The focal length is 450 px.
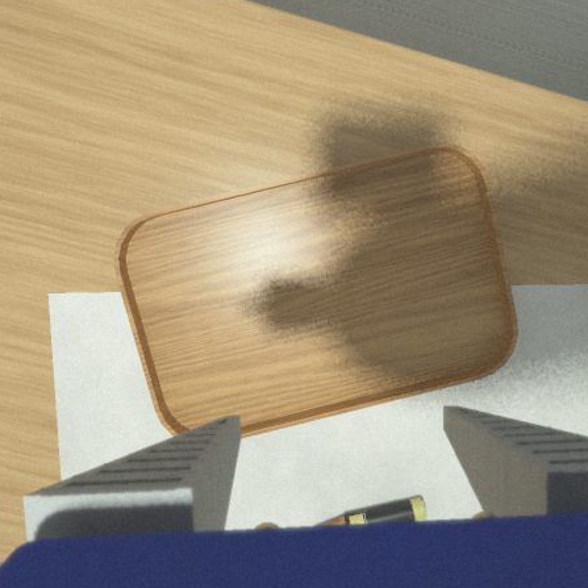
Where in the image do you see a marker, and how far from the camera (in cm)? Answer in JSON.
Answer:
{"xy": [386, 513], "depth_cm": 36.0}

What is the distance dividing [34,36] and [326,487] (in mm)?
405

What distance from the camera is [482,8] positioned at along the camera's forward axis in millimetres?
499

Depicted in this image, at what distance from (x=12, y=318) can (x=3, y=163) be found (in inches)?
4.57

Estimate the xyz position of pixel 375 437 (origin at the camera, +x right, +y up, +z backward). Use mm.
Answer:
(66, -114, -365)

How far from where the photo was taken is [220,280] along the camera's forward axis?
34.5cm

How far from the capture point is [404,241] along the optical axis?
33.9 cm

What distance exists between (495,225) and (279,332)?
0.179 m

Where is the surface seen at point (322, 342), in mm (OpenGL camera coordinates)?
(23, -37, -351)

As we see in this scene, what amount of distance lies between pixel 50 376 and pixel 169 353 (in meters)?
0.095

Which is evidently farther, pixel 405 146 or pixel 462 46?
pixel 462 46

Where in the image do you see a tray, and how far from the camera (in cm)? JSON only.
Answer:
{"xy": [320, 291], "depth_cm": 34.5}

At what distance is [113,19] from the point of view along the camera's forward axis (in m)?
0.322

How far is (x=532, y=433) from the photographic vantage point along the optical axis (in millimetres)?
100

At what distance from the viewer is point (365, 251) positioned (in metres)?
0.340

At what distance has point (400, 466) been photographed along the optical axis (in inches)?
14.51

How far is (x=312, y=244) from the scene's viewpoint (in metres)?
0.340
